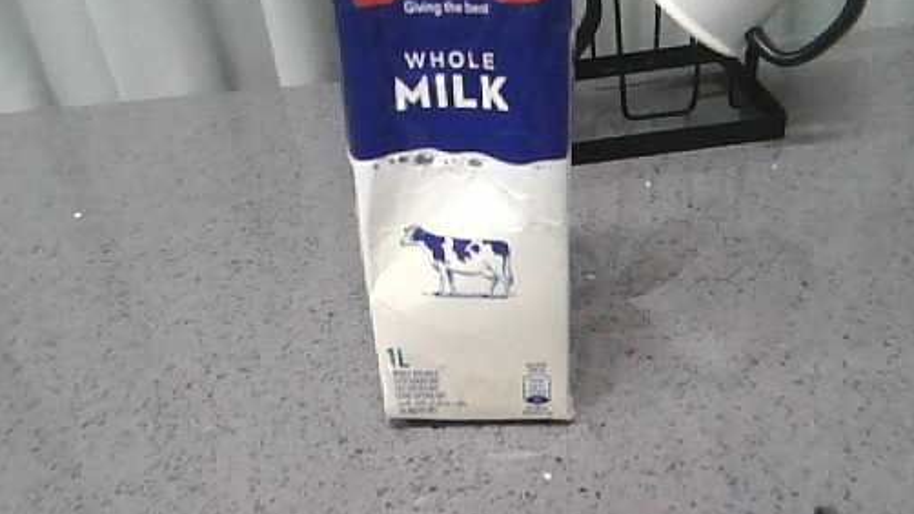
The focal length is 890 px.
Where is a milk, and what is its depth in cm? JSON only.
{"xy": [454, 75], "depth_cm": 26.8}
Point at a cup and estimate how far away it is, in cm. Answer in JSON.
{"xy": [721, 24], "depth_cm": 46.8}
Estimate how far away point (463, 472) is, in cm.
33.5
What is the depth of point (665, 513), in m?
0.311
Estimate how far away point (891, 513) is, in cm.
30.2
